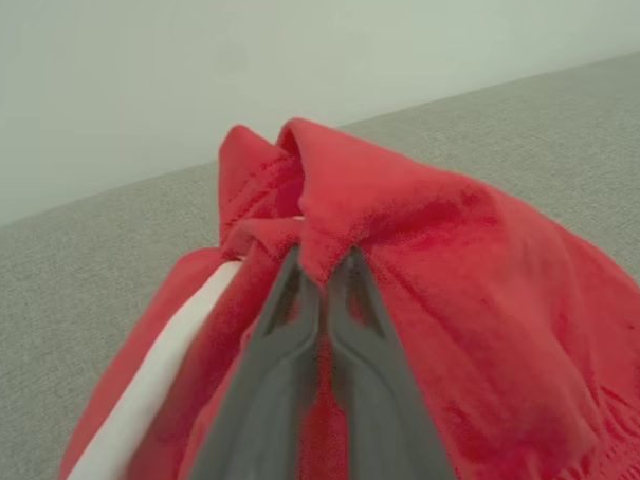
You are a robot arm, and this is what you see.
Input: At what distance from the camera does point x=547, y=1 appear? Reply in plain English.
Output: The camera sees point x=547, y=1 at a depth of 541 millimetres.
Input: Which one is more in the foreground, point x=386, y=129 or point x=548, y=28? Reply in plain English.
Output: Between point x=548, y=28 and point x=386, y=129, the nearer to the camera turns out to be point x=386, y=129.
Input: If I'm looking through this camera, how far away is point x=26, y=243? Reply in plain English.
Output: The estimated depth of point x=26, y=243 from the camera is 290 millimetres.
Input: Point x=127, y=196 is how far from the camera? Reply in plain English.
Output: The picture puts point x=127, y=196 at a depth of 330 millimetres.
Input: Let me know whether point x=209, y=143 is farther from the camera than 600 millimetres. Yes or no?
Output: no
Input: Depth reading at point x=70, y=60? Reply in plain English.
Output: The picture puts point x=70, y=60 at a depth of 369 millimetres.
